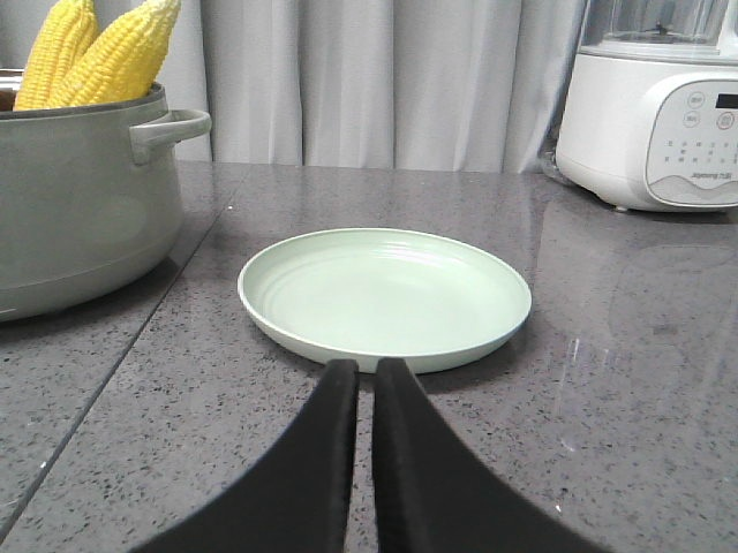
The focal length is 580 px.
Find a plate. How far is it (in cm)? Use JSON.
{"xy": [362, 294], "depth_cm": 41.9}
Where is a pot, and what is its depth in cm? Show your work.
Location: (90, 202)
Endpoints: (105, 104), (105, 293)
Size in pixels = 293 - 104 = 189 px
True size ~ 12.1 cm
Depth = focal length * true size / size in pixels = 580 * 12.1 / 189 = 37.1 cm
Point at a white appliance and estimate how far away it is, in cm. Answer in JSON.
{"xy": [649, 131], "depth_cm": 58.9}
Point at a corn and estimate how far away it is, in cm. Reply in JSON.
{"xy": [119, 68], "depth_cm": 38.3}
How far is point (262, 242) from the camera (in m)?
0.53
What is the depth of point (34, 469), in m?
0.26
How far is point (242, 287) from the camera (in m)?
0.37
